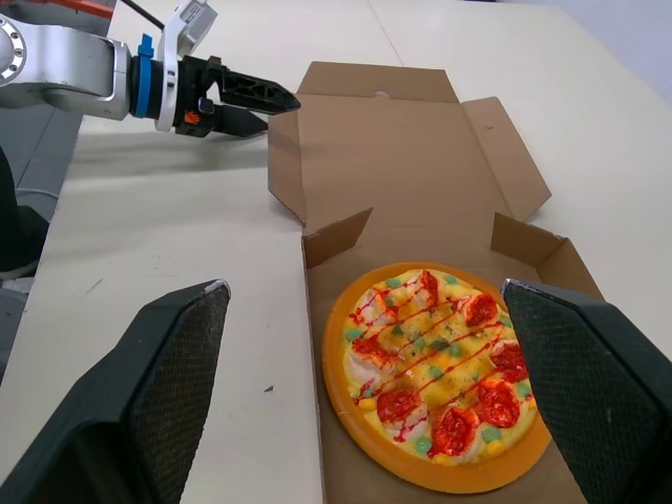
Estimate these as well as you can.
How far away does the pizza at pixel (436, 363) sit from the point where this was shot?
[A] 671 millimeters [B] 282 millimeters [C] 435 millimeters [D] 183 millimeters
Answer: B
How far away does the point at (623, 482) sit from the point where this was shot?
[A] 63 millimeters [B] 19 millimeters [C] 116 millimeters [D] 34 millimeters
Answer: A
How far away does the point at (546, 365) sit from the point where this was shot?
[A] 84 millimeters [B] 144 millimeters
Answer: A
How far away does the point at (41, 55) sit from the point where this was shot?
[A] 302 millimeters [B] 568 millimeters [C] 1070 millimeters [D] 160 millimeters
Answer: A
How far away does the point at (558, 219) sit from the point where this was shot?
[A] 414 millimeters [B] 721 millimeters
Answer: A
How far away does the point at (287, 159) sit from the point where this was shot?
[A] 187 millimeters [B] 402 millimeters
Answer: B
